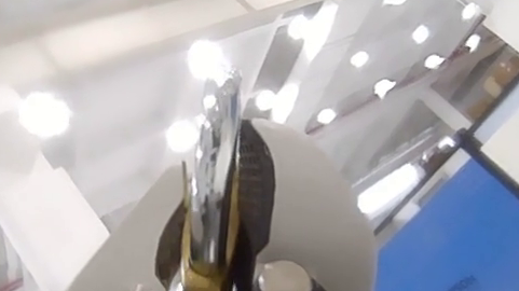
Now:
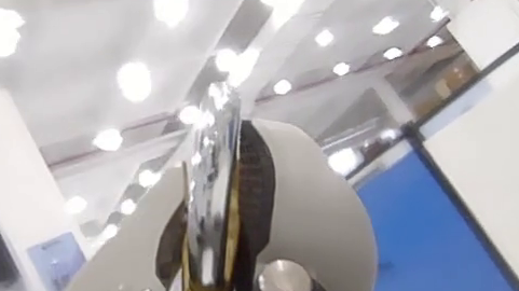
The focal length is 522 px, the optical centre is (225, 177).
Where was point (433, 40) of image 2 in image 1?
[472, 40]
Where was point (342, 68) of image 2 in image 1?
[384, 85]
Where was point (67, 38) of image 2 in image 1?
[111, 108]
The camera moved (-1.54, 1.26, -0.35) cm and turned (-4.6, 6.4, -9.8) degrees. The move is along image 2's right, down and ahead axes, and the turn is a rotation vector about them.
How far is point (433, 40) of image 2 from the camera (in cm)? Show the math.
Match in image 1: (472, 40)
Lens distortion: small
With the camera's turn undone = (472, 40) rotated by (4.6, -6.4, 9.8) degrees = (431, 41)
Parallax in x = 431 − 433 = -2 px, too small to triangulate
Estimated depth ≈ 812.5 cm
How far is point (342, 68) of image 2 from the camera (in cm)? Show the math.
Match in image 1: (384, 85)
Lens distortion: small
With the camera's turn undone = (384, 85) rotated by (4.6, -6.4, 9.8) degrees = (341, 68)
Parallax in x = 341 − 342 = -1 px, too small to triangulate
Estimated depth ≈ 813.0 cm
